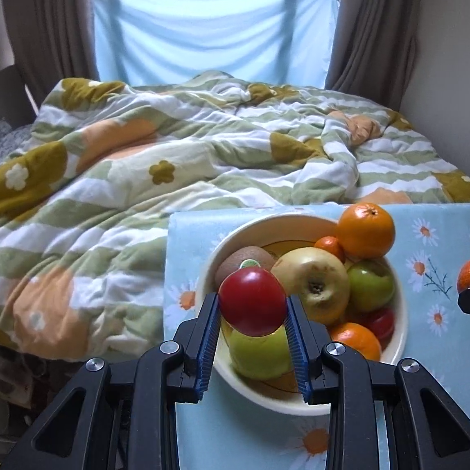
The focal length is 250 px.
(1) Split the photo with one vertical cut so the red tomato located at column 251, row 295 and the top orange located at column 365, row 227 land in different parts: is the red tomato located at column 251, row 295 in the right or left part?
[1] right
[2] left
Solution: [2] left
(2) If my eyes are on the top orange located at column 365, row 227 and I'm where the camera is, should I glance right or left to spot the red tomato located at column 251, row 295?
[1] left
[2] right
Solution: [1] left
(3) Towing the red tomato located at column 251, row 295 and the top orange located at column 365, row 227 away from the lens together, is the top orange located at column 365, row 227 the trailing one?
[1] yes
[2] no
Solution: [2] no
